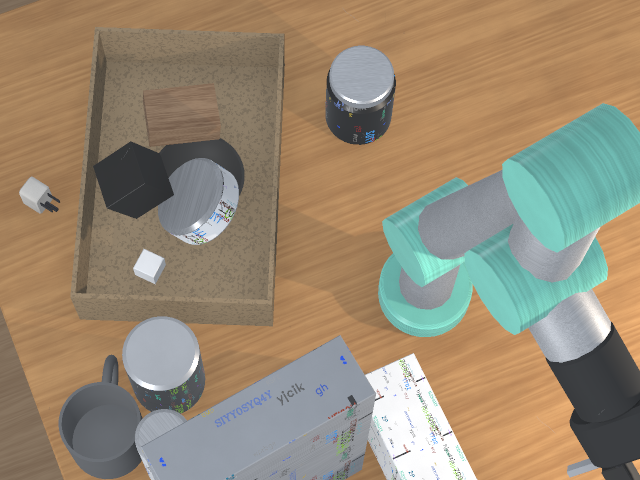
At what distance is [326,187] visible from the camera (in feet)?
5.516

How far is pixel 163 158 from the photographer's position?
1664 millimetres

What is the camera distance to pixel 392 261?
1617 millimetres

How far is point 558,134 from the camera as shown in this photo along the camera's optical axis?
1064 millimetres

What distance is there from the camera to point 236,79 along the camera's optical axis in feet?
5.643

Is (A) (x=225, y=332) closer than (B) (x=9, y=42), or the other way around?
(A) (x=225, y=332)

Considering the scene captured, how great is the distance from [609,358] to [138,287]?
2.014 ft

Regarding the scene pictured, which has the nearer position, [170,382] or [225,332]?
[170,382]

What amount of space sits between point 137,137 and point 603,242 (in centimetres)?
51.1

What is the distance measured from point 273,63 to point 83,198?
27.1 cm

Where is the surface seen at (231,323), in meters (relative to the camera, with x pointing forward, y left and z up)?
(1.623, 0.091, -0.086)

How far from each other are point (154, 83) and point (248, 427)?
56.0 centimetres

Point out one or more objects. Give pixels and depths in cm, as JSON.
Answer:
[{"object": "mug", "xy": [102, 426], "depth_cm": 158.5}]

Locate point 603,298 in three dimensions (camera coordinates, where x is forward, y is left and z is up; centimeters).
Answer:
(164.3, -29.6, -6.1)

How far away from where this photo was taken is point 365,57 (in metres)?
1.617

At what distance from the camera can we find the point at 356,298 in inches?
64.54

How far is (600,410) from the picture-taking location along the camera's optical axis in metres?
1.192
